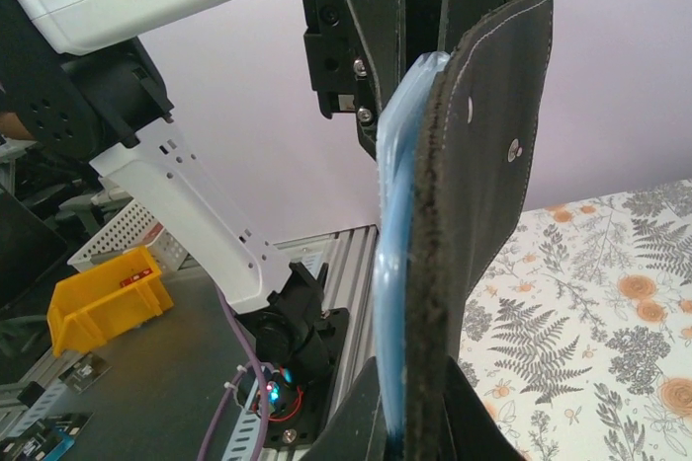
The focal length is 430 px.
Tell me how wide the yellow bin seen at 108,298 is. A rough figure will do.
Approx. 19 cm.
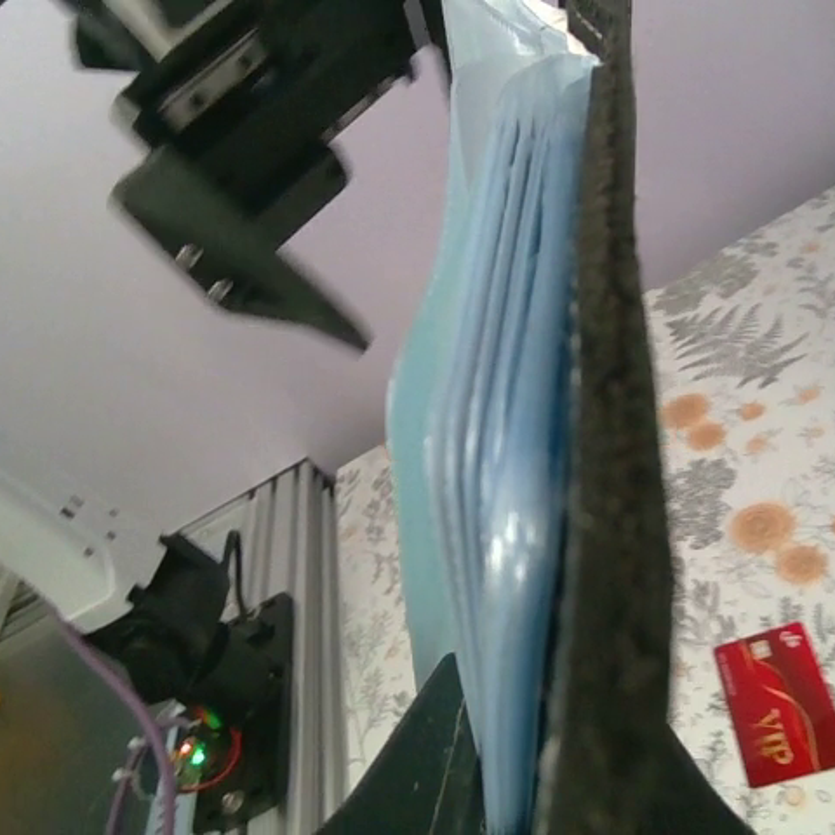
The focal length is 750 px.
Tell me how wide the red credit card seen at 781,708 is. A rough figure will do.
Approx. 5 cm.
